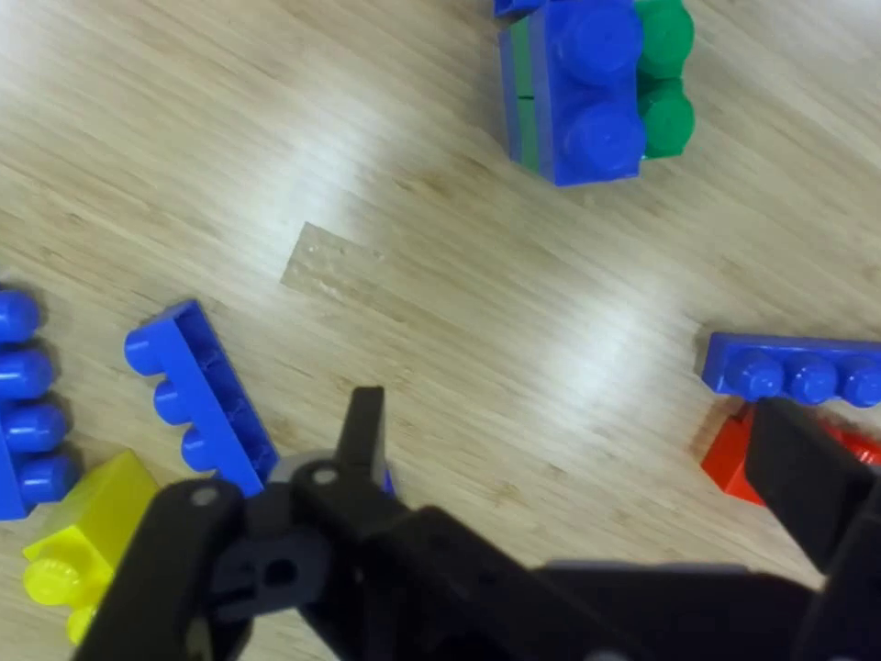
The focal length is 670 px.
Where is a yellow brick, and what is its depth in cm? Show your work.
Position in the image: (89, 526)
Edge pixels: (47, 605), (124, 452)
Size in the image = sqrt((124 - 47)**2 + (605 - 452)**2) = 171 px
Physical size ~ 9.1 cm
Distance = focal length * physical size / size in the image = 670 * 9.1 / 171 = 35.7 cm
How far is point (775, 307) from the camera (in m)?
0.397
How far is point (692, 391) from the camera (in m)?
0.411
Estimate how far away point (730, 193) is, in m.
0.372
